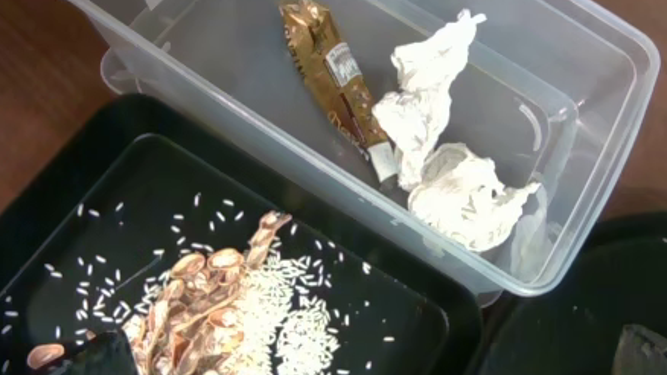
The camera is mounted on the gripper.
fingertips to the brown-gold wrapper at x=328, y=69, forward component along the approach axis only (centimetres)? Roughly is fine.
28 centimetres in the pointing direction.
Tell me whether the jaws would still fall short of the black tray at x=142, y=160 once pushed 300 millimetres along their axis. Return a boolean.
false
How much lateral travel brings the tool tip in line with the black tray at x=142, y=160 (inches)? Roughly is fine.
About 6 inches to the left.
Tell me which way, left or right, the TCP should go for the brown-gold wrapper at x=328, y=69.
Left, as far as I can tell.
